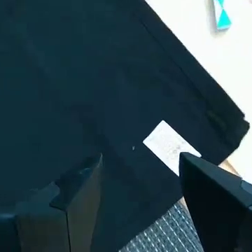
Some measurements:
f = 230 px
> Is the camera closer to the point at column 196, row 221 than to the small white label at column 169, row 144? Write 1 for yes and 0 for no.
1
> Need the farther of the point at column 219, row 240 and the point at column 180, row 106 from the camera.
The point at column 180, row 106
> Give me the range from the camera to the point at column 109, row 93.
About 202 mm
> Depth of the point at column 200, row 14 from the viewer?
About 185 mm
